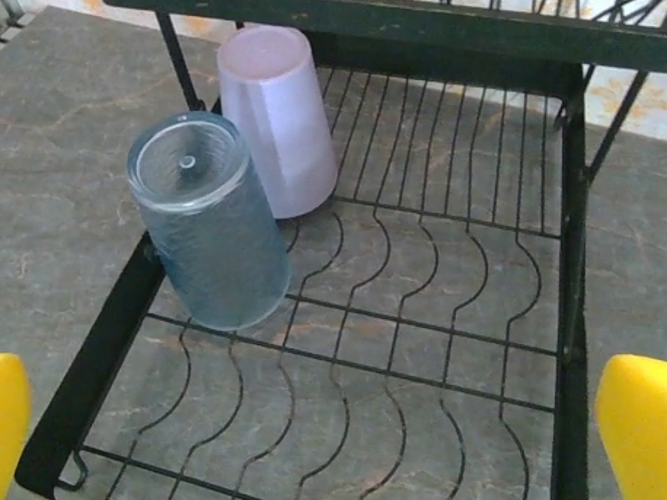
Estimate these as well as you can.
Width of the translucent light blue plastic tumbler please.
6.7 cm
I'd like the distance from the camera to the translucent light blue plastic tumbler.
29.3 cm
